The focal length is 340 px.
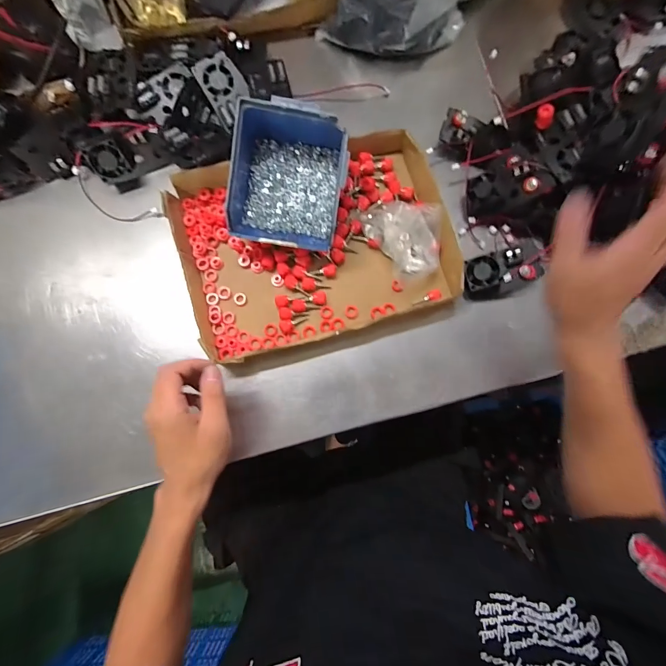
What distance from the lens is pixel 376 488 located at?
524 mm

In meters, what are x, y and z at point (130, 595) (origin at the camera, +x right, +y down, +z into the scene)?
(-0.193, 0.252, 0.323)

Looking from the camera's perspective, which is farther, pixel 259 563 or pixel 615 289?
pixel 259 563

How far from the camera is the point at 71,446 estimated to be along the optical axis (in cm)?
40.5

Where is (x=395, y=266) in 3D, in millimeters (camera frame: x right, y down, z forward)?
(77, -81, 426)

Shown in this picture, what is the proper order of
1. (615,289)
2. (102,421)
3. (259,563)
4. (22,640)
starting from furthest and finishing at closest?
1. (22,640)
2. (259,563)
3. (102,421)
4. (615,289)

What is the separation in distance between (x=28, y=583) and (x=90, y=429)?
1.141 m

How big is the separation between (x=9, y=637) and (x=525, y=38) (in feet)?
6.758

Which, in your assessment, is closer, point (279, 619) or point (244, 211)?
point (244, 211)

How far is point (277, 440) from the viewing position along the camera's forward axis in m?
0.412

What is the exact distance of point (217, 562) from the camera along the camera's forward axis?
1.907ft

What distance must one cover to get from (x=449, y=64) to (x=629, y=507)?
25.75 inches

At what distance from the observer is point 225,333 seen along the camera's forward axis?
42.6 cm

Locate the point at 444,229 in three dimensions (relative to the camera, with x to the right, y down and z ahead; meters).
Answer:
(0.139, -0.128, 0.428)

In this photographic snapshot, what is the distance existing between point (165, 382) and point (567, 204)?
0.394 meters

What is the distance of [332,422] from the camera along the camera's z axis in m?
0.417

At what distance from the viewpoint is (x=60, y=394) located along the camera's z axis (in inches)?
16.61

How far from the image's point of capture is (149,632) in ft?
1.012

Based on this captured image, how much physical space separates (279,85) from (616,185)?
1.386 feet

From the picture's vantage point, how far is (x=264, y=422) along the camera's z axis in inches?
16.35

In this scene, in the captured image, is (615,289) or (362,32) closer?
(615,289)

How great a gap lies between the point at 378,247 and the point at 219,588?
1.278 m

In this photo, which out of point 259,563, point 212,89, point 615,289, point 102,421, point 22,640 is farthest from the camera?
point 22,640
